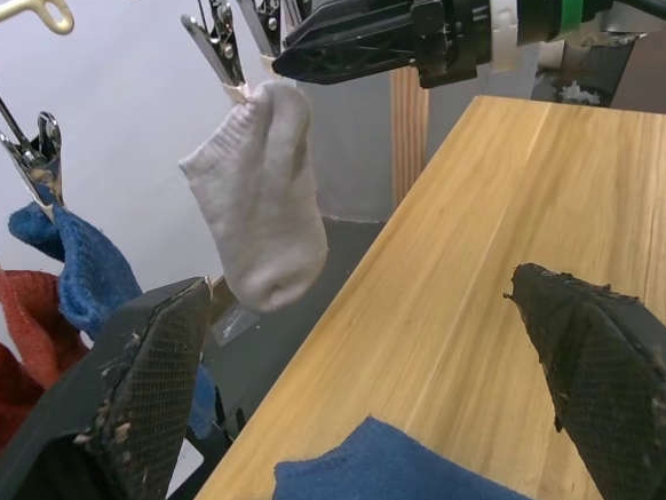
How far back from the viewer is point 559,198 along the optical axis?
1.368 ft

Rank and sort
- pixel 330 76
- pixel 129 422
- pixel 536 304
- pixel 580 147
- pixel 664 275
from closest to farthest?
pixel 129 422
pixel 536 304
pixel 330 76
pixel 664 275
pixel 580 147

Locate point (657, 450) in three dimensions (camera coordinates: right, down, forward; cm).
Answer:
(4.5, 2.8, 6.2)

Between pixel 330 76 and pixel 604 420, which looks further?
pixel 330 76

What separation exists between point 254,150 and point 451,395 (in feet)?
0.65

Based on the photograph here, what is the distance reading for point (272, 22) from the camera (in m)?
0.23

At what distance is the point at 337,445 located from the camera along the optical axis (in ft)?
0.93

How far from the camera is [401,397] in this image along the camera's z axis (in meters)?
0.30

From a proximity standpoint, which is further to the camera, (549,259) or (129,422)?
(549,259)

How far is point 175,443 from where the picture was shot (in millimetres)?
78

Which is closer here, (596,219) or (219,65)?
(219,65)

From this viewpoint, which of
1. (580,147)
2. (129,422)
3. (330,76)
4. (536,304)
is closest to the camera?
(129,422)

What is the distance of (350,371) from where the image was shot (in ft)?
1.04

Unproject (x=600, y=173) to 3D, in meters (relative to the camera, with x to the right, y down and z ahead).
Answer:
(0.260, -0.075, 0.436)

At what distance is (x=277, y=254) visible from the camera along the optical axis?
298mm

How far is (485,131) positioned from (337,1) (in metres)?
0.35

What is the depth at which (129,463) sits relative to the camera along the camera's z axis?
63 mm

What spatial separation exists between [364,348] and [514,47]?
0.21 meters

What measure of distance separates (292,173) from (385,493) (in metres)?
0.20

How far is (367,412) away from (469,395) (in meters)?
0.07

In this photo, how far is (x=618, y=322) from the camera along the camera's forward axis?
72 millimetres

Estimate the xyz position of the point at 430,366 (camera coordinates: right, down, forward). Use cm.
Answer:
(6.7, 8.0, 30.9)

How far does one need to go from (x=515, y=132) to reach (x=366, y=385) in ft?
1.17
